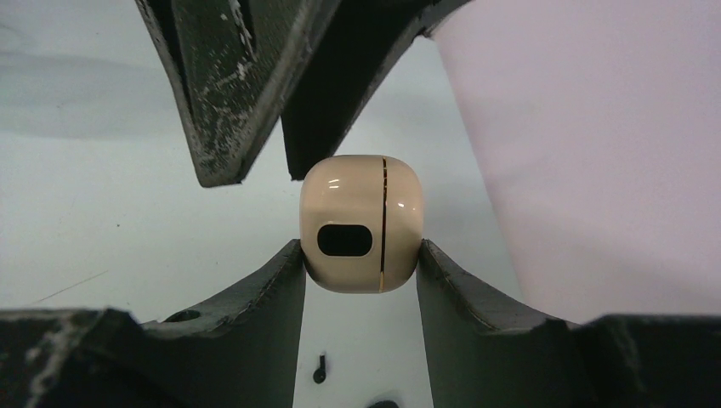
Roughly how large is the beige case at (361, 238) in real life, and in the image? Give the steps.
Actual span ≈ 5.0 cm
Edges: (361, 155), (361, 292)
Apparent span = 292 - 155 = 137 px
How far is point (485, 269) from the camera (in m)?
0.642
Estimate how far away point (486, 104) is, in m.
0.723
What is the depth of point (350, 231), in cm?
12.4
